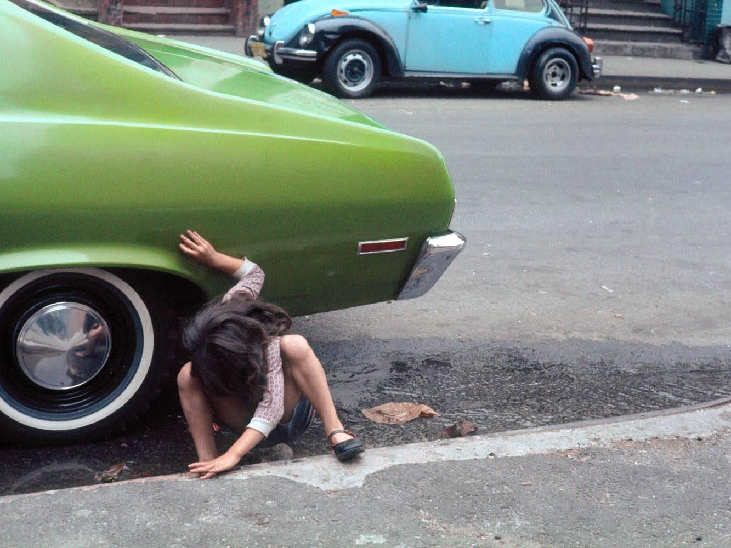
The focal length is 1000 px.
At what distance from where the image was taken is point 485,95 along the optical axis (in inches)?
536

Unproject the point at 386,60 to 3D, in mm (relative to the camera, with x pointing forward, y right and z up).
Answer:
(12313, 263, 2633)

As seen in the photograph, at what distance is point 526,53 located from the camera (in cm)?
1297

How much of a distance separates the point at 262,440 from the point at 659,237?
4051mm

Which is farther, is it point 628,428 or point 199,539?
point 628,428

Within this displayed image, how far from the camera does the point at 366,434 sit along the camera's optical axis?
143 inches

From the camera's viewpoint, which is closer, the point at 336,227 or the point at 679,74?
the point at 336,227

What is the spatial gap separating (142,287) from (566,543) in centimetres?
155

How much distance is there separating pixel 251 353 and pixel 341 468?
17.6 inches

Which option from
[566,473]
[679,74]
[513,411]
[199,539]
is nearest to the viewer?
[199,539]

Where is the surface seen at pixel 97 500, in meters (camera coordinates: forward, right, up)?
(2.76, -0.74, -0.62)

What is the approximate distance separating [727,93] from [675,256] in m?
11.1

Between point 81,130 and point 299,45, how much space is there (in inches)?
360

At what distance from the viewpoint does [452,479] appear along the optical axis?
3020 millimetres

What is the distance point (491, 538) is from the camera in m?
2.72

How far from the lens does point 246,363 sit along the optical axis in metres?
3.08

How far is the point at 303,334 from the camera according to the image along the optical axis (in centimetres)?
464

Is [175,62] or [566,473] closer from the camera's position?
[566,473]

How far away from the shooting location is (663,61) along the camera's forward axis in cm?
1861

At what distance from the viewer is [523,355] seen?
452 cm

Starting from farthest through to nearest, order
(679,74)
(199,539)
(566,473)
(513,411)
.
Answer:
(679,74), (513,411), (566,473), (199,539)

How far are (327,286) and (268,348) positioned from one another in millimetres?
454

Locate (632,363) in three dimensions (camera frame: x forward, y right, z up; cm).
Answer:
(450, 120, -40)
